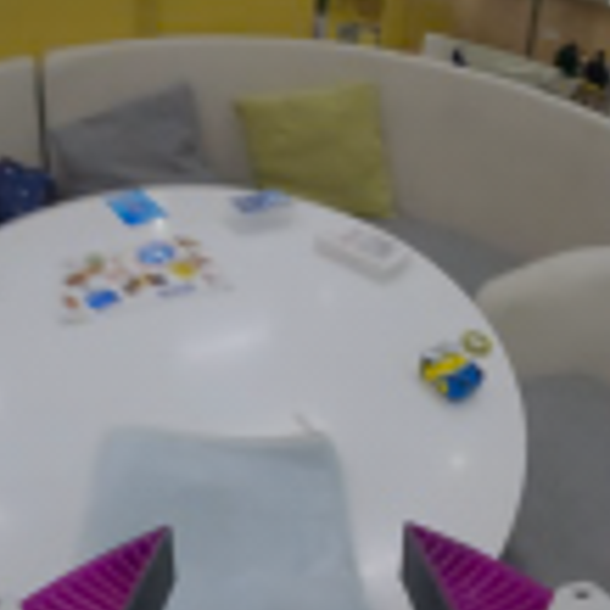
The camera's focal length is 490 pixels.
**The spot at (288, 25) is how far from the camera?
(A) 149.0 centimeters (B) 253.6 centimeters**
(A)

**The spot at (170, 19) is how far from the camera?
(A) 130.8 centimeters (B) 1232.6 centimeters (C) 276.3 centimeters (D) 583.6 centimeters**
(A)

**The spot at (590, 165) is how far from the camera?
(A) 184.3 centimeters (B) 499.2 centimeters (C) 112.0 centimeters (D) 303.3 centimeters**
(C)

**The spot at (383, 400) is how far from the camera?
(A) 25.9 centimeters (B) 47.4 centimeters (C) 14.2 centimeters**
(B)

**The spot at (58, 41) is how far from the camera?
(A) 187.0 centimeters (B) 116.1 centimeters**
(B)

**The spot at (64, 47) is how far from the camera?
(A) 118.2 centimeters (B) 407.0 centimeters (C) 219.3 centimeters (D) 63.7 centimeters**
(A)

